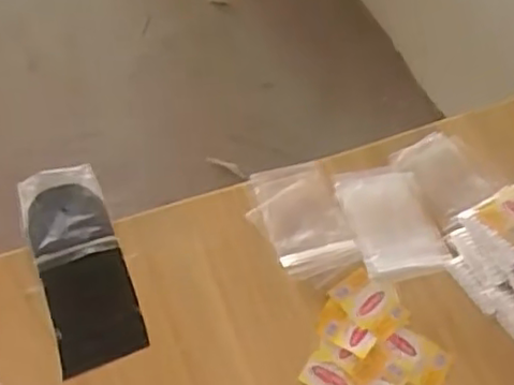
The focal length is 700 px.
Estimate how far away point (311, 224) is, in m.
0.593
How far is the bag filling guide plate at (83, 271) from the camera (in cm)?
55.7
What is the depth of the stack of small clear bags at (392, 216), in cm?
60.1
